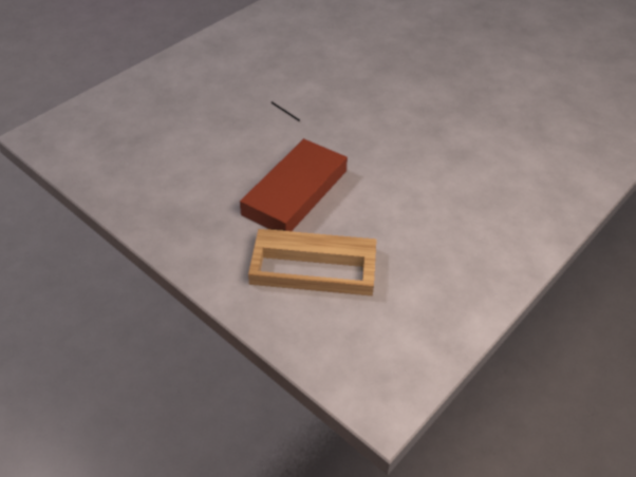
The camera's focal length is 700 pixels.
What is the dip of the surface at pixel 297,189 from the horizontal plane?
0°

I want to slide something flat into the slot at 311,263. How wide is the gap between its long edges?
3.7cm

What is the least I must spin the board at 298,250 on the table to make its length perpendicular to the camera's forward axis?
6°

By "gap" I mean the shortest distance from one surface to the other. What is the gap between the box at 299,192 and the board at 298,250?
0.5cm

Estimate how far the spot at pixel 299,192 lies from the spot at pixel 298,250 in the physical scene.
9.2cm

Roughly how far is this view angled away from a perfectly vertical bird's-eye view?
42°

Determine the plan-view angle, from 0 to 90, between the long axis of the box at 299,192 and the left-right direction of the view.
58°

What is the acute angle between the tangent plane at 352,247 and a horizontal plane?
0°

